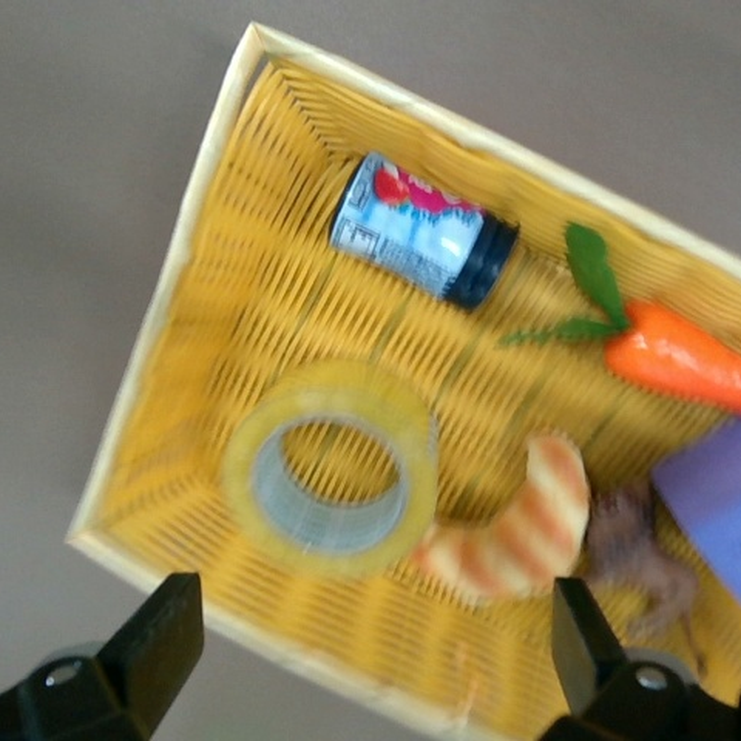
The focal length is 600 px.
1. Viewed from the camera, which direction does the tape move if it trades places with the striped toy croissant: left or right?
right
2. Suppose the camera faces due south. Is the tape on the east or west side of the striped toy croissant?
east
